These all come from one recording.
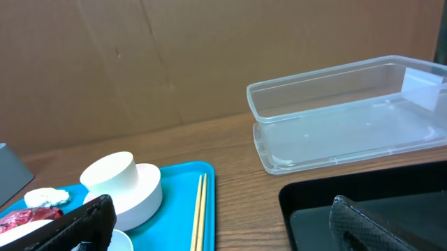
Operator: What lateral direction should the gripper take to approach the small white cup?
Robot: Left.
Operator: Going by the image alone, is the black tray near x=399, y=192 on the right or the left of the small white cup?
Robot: Right.
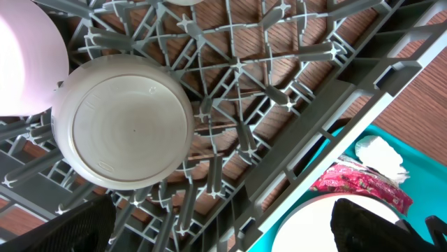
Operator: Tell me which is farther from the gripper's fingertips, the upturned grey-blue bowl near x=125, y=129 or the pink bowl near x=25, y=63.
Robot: The pink bowl.
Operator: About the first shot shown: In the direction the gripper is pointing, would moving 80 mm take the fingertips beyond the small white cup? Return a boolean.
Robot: False
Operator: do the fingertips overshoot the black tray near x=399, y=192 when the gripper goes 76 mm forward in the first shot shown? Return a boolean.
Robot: False
